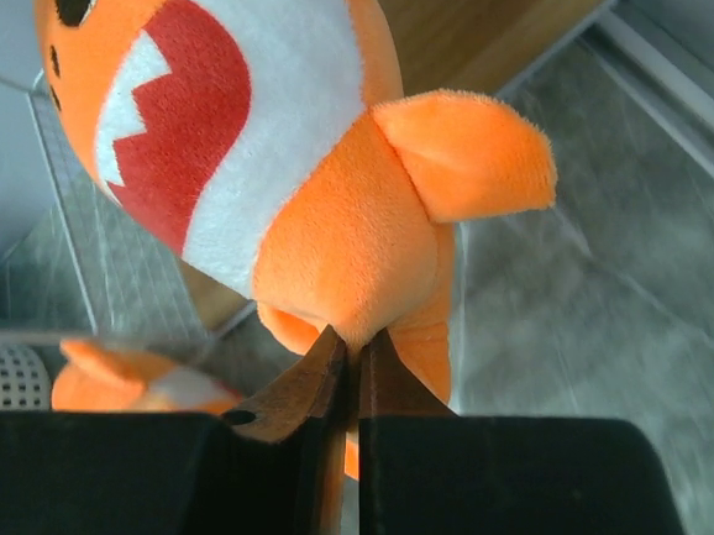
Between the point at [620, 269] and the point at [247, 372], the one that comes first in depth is the point at [620, 269].
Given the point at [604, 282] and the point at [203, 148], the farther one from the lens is the point at [604, 282].
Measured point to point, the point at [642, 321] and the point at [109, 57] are two hundred sixteen millimetres apart.
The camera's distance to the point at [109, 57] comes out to one hundred twelve millimetres.
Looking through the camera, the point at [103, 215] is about four hundred eleven millimetres away.
